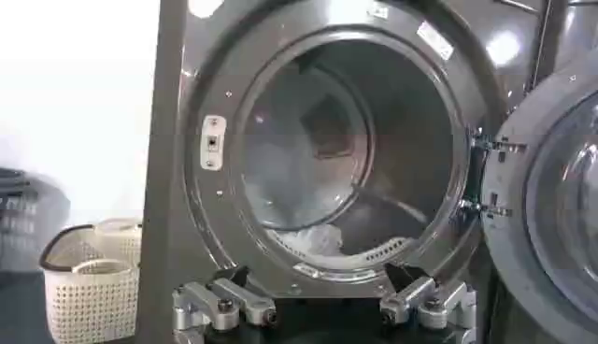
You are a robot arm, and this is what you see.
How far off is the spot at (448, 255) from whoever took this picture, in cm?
22.6 cm.
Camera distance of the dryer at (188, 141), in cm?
18.3 cm.
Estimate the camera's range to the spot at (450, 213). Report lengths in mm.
227 mm.
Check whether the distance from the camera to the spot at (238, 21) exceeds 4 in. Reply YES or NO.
YES.
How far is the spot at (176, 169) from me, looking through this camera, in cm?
18.1 cm.
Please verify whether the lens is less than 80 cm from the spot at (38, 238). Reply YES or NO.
YES.
